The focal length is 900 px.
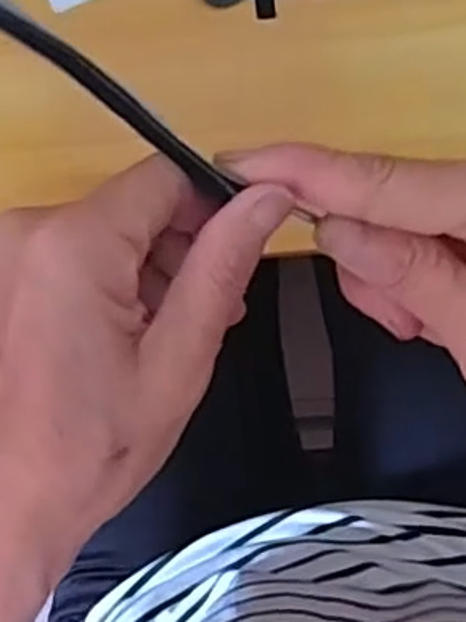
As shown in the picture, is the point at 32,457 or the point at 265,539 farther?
the point at 265,539

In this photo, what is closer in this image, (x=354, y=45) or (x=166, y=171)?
(x=166, y=171)

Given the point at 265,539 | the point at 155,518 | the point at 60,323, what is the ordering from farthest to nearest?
the point at 155,518, the point at 265,539, the point at 60,323

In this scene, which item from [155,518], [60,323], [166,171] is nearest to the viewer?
[60,323]

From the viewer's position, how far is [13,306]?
222 millimetres

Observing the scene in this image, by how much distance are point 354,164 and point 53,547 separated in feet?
0.415

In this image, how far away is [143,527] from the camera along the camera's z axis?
1.715 feet

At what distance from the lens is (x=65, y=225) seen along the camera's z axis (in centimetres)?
21.6

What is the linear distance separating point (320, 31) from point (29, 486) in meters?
0.287

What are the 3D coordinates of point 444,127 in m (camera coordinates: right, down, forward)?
(0.109, -0.095, 0.485)

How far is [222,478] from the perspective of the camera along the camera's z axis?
0.549 meters

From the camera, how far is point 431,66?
468mm

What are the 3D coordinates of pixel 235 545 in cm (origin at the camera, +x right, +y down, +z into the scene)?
(0.1, 11.8, 44.5)

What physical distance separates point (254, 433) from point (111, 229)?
0.357 meters

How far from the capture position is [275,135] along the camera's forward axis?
17.69 inches

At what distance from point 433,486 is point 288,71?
241 mm

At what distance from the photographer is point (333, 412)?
0.554 meters

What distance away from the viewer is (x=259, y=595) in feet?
1.222

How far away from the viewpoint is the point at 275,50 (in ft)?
1.405

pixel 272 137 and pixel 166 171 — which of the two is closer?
pixel 166 171

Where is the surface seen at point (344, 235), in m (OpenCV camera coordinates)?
(0.030, -0.020, 0.252)

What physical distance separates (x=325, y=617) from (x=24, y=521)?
16.4 centimetres

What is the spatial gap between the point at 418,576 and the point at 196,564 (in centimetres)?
11.0
